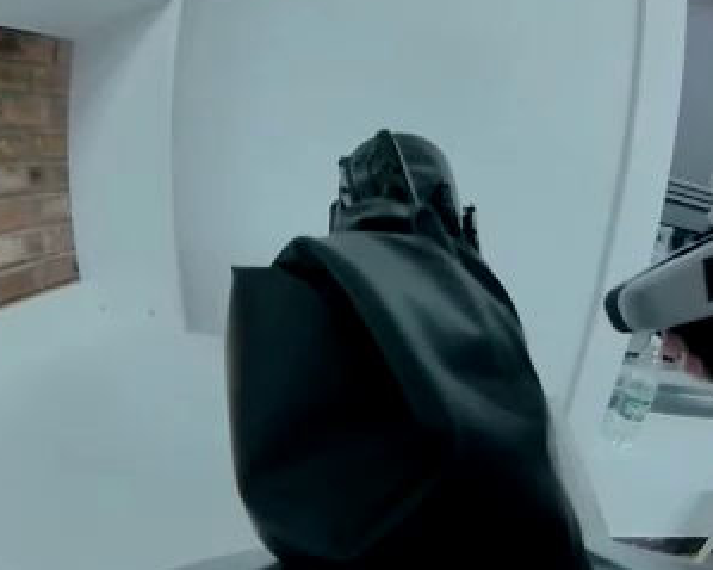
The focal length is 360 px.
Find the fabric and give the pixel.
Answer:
(382, 397)

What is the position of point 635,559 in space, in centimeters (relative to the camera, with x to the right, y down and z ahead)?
(6.8, 6.8, 5.6)

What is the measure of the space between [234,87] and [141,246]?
45.9 cm

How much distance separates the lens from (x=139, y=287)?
0.585 meters

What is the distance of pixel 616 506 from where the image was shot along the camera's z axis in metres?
0.672

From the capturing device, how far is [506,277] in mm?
732

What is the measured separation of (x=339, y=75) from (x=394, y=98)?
12.8 centimetres

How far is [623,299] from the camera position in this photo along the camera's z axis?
0.141 meters

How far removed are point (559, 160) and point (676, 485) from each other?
893 mm

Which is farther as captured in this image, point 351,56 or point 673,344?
point 351,56

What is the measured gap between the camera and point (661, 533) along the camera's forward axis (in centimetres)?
64.1

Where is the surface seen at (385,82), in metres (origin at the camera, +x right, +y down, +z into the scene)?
(0.044, -0.419, 0.726)

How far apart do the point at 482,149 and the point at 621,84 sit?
12.76 inches

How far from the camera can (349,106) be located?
75.5cm

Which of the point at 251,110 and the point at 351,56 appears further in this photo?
the point at 251,110

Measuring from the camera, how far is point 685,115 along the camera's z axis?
0.805 metres

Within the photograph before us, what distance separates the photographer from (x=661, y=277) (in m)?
0.129

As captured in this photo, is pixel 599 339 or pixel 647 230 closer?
pixel 647 230
